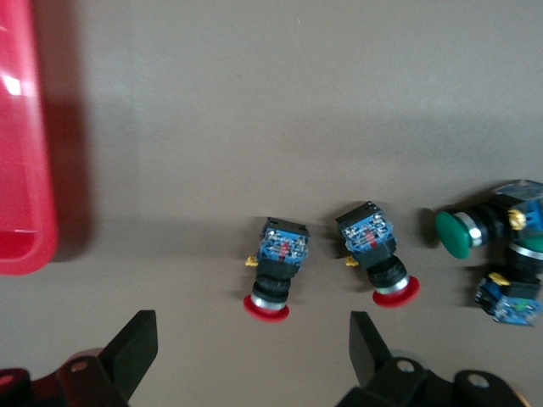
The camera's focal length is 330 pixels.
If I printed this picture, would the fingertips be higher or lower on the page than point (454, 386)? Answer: higher
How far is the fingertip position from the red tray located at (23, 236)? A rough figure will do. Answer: approx. 0.22 m
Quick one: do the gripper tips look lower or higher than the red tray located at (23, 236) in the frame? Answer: lower
